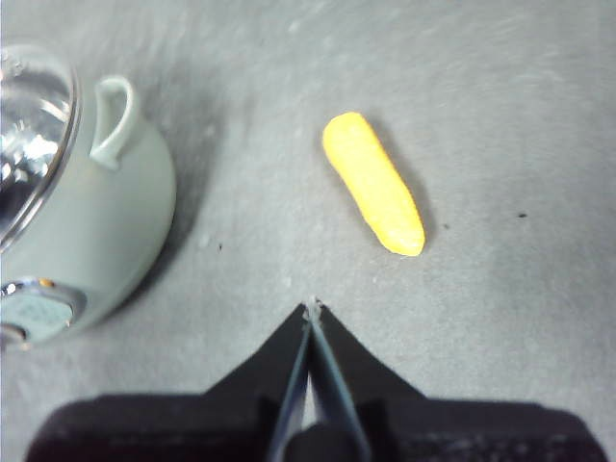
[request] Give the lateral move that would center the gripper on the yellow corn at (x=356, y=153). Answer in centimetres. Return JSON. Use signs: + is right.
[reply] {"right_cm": 3.2}
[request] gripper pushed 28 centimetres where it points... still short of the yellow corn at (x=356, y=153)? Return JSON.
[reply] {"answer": false}
